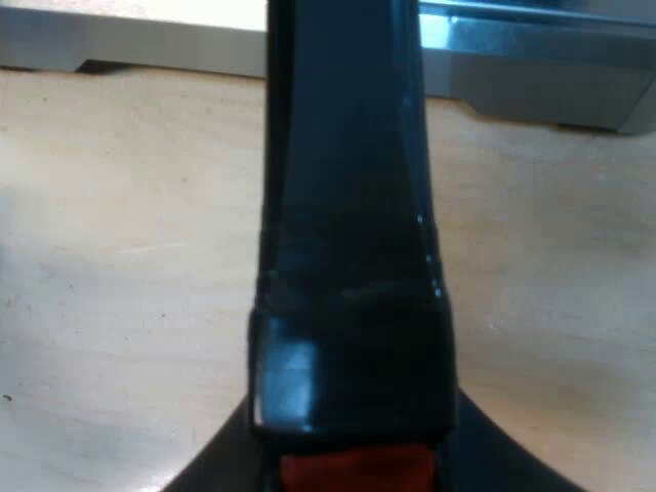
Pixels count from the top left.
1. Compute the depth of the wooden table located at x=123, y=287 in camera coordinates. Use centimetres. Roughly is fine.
27 cm from the camera.
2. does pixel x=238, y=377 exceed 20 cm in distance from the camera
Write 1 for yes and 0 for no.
1
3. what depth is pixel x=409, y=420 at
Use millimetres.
Estimated at 75 mm.
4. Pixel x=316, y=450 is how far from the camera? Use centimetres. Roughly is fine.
I'd estimate 8 cm.
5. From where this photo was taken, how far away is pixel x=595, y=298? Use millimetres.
Maybe 266 mm.
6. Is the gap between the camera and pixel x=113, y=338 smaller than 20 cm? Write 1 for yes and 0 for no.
0
